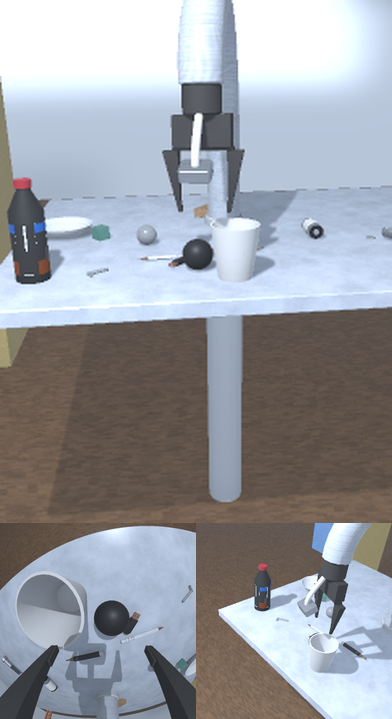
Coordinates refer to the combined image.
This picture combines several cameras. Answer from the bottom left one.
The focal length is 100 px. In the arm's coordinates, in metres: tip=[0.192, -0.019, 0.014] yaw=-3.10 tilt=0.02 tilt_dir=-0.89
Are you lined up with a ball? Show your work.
Ball: at (111, 618)
Spot straight below the gripper: (102, 623)
Gap right in the picture ≈ 0.012 m
Gap up in the picture ≈ 0.008 m
Picture right, in the arm's axes = (cos(yaw), sin(yaw)) = (cos(-3.10), sin(-3.10)) = (-0.999, -0.042)
Picture up, in the arm's axes = (-sin(yaw), cos(yaw)) = (0.042, -0.999)
Move = gap right · picture right + gap up · picture up = 0.012 · (-0.999, -0.042) + 0.008 · (0.042, -0.999) = (-0.012, -0.008) m
New position = tip + move = (0.192, -0.019) + (-0.012, -0.008) = (0.180, -0.027) m
Length of the move = √((-0.012)² + (-0.008)²) = 0.014 m
Lined up (within 0.02 m)? 0.014 < 0.02, so yes
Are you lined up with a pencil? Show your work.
Pencil: at (141, 634)
Spot straight below the gripper: (102, 623)
Gap right in the picture ≈ 0.081 m
Gap up in the picture ≈ -0.047 m
Picture right, in the arm's axes = (cos(yaw), sin(yaw)) = (cos(-3.10), sin(-3.10)) = (-0.999, -0.042)
Picture up, in the arm's axes = (-sin(yaw), cos(yaw)) = (0.042, -0.999)
Move = gap right · picture right + gap up · picture up = 0.081 · (-0.999, -0.042) + (-0.047) · (0.042, -0.999) = (-0.083, 0.044) m
New position = tip + move = (0.192, -0.019) + (-0.083, 0.044) = (0.109, 0.025) m
Length of the move = √((-0.083)² + 0.044²) = 0.094 m
Lined up (within 0.02 m)? 0.094 ≥ 0.02, so no
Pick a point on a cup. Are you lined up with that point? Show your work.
Cup: at (51, 609)
Spot straight below the gripper: (102, 623)
Gap right in the picture ≈ -0.085 m
Gap up in the picture ≈ 0.015 m
Picture right, in the arm's axes = (cos(yaw), sin(yaw)) = (cos(-3.10), sin(-3.10)) = (-0.999, -0.042)
Picture up, in the arm's axes = (-sin(yaw), cos(yaw)) = (0.042, -0.999)
Move = gap right · picture right + gap up · picture up = -0.085 · (-0.999, -0.042) + 0.015 · (0.042, -0.999) = (0.086, -0.011) m
New position = tip + move = (0.192, -0.019) + (0.086, -0.011) = (0.278, -0.030) m
Length of the move = √(0.086² + (-0.011)²) = 0.087 m
Lined up (within 0.02 m)? 0.087 ≥ 0.02, so no
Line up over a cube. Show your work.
Cube: at (182, 664)
Spot straight below the gripper: (102, 623)
Gap right in the picture ≈ 0.256 m
Gap up in the picture ≈ -0.160 m
Picture right, in the arm's axes = (cos(yaw), sin(yaw)) = (cos(-3.10), sin(-3.10)) = (-0.999, -0.042)
Picture up, in the arm's axes = (-sin(yaw), cos(yaw)) = (0.042, -0.999)
Move = gap right · picture right + gap up · picture up = 0.256 · (-0.999, -0.042) + (-0.160) · (0.042, -0.999) = (-0.262, 0.149) m
New position = tip + move = (0.192, -0.019) + (-0.262, 0.149) = (-0.070, 0.130) m
Length of the move = √((-0.262)² + 0.149²) = 0.301 m
Lined up to begin with (within 0.02 m)? 0.301 ≥ 0.02, so no
